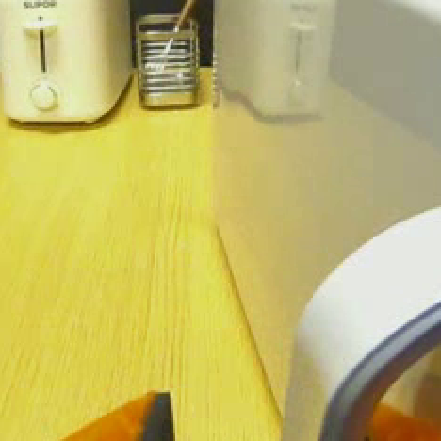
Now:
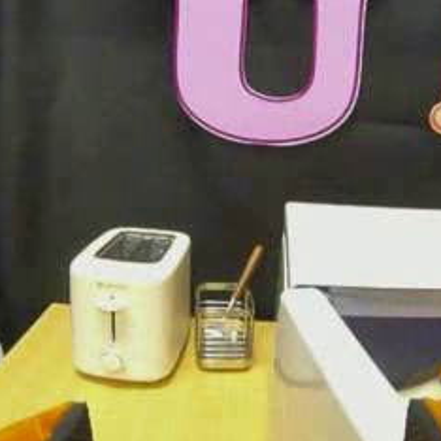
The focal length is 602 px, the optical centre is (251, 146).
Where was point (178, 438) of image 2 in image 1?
[115, 182]
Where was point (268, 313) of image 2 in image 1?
[218, 68]
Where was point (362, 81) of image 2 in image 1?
out of view
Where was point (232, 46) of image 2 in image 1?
out of view
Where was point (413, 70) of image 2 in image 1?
out of view
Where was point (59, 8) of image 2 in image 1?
out of view
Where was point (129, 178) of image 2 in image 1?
out of view
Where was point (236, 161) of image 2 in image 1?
out of view
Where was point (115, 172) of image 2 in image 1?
out of view
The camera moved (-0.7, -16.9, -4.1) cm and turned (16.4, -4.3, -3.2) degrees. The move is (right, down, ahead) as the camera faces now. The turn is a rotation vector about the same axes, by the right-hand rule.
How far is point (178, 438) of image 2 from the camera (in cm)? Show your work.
Same point in image 1: (115, 182)
Lens distortion: too large to triangulate
Depth by eye ≈ 54.1 cm
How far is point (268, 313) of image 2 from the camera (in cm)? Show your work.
Same point in image 1: (218, 68)
Lens distortion: too large to triangulate
Depth by eye ≈ 86.6 cm
